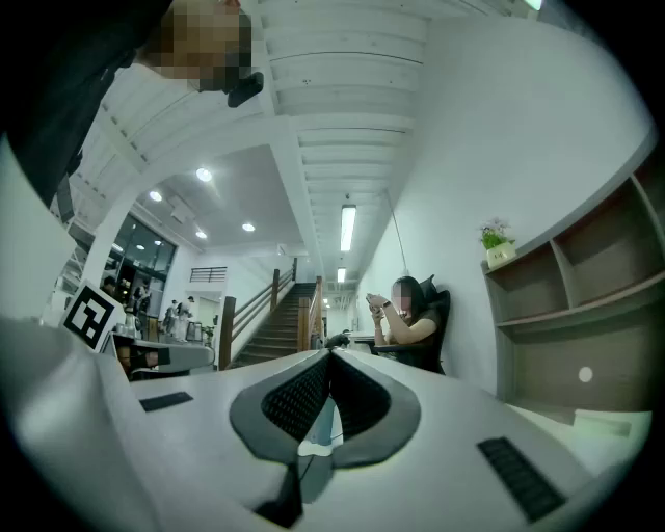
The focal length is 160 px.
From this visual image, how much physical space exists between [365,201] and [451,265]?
6.084ft

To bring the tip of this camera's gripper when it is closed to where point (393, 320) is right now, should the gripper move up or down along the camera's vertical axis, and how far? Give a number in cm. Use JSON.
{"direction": "down", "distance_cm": 21.6}

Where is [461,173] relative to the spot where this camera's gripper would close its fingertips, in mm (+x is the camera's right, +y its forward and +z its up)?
(793, 596, 646)

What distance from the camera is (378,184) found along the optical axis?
81.20 inches

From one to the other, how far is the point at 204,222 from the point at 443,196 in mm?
4038

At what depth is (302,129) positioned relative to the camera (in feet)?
4.358

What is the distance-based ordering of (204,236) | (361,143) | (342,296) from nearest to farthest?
(361,143)
(204,236)
(342,296)

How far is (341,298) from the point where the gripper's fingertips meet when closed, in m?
4.473

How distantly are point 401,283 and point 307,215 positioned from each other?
191.1 centimetres

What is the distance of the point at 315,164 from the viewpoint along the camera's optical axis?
5.850 ft

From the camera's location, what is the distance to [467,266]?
0.748m

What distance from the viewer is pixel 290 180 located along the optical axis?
1.753 meters

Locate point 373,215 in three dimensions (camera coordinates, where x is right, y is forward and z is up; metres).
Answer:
(0.736, 2.681, 0.984)

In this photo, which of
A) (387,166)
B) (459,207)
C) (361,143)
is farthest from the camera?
(387,166)

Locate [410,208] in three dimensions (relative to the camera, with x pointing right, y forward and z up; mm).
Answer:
(802, 1448, 636)

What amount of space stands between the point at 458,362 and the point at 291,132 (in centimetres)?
231.0

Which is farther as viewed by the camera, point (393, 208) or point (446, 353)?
point (393, 208)

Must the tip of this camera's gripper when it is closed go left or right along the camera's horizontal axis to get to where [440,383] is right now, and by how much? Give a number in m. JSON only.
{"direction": "right", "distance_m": 0.060}

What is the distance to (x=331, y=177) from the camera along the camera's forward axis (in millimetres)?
1975

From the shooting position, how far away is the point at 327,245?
3.663 metres

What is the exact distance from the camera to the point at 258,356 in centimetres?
246.5

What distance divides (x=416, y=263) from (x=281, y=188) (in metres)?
2.145

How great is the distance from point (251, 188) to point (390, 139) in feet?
6.777

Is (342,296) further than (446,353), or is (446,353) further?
(342,296)

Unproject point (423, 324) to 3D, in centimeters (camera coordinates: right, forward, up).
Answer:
(49.2, 75.8, -29.4)

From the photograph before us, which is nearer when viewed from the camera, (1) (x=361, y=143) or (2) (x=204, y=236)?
(1) (x=361, y=143)

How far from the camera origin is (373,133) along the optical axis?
1.390 metres
